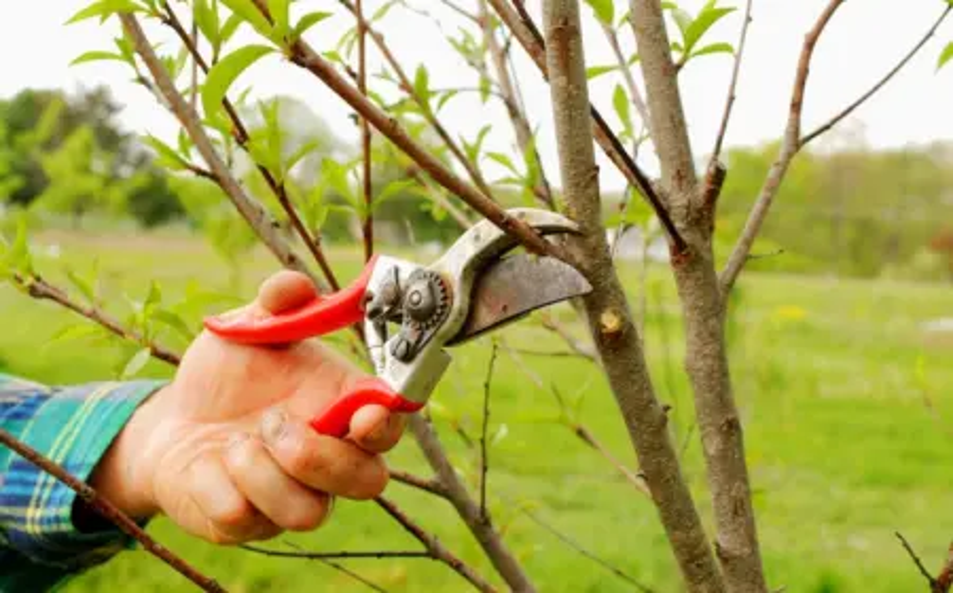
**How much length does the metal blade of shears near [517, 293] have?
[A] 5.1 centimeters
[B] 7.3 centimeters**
B

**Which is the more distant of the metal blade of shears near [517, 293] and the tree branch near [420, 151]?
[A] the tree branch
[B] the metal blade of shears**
B

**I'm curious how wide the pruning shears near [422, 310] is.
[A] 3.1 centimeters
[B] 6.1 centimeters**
B

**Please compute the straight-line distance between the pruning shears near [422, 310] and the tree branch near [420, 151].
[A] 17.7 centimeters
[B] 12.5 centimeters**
A

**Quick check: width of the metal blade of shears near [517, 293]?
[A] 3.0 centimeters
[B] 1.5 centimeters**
A

